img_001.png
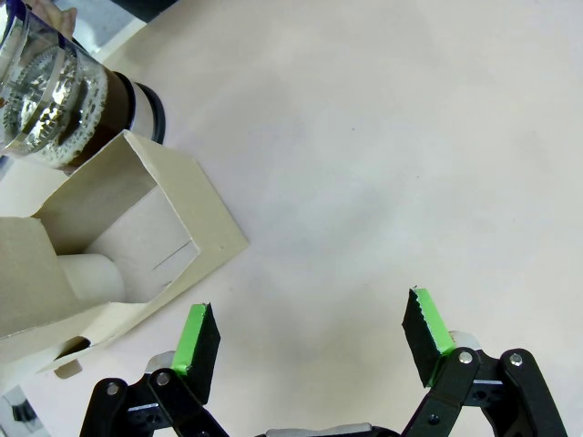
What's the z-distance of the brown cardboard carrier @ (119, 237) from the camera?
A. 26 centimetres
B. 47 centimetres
A. 26 centimetres
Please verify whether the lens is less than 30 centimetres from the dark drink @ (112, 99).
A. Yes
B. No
A. Yes
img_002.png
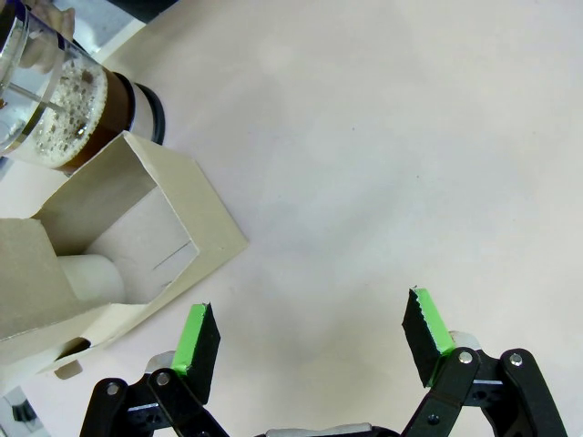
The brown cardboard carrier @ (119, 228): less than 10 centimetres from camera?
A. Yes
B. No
B. No
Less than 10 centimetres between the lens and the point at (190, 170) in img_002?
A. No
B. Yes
A. No
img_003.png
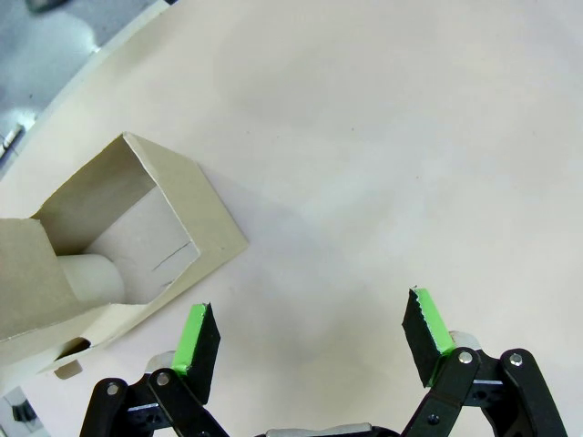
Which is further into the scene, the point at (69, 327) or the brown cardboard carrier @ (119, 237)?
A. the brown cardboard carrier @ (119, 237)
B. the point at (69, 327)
A. the brown cardboard carrier @ (119, 237)
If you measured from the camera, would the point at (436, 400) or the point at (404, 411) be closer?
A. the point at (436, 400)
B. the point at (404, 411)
A. the point at (436, 400)
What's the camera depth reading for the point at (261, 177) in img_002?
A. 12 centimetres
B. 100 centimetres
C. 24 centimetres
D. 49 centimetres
C. 24 centimetres
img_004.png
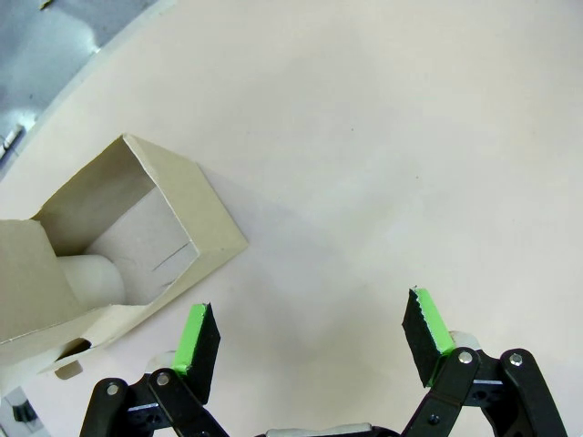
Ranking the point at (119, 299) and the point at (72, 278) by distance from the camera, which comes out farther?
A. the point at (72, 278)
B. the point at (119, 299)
B. the point at (119, 299)
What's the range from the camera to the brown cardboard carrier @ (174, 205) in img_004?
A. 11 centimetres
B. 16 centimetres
B. 16 centimetres
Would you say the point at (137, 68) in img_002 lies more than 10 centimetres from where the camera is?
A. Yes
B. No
A. Yes
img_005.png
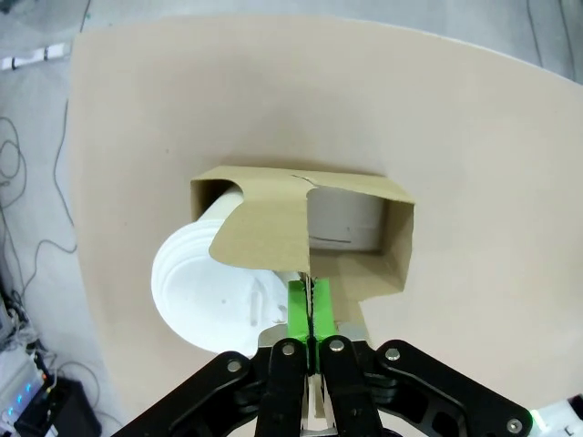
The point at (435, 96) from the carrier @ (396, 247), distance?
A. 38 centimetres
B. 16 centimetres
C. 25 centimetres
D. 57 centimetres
B. 16 centimetres
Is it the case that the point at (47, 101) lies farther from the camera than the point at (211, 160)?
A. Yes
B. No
A. Yes
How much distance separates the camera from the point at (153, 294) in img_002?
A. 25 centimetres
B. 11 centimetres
A. 25 centimetres
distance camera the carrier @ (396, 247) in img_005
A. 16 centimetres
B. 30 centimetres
B. 30 centimetres
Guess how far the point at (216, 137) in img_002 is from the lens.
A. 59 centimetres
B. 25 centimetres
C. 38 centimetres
B. 25 centimetres
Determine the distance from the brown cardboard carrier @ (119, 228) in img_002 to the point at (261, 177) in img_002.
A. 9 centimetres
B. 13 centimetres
B. 13 centimetres
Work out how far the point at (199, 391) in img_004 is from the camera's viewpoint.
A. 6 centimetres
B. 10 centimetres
B. 10 centimetres
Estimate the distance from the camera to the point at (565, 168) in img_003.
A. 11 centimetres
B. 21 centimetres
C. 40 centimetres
B. 21 centimetres
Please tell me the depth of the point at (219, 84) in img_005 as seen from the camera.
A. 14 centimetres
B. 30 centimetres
B. 30 centimetres
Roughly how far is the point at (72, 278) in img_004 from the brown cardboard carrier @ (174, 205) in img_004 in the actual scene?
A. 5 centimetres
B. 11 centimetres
B. 11 centimetres
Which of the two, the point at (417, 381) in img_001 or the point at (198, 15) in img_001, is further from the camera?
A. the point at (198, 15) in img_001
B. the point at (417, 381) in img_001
A. the point at (198, 15) in img_001
